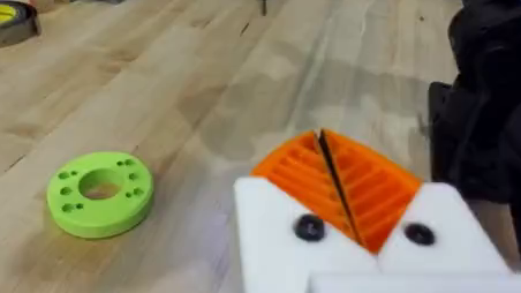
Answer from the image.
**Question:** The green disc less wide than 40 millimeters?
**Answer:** No

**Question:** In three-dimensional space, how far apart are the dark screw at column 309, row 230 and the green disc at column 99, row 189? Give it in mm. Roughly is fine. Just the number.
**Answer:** 281

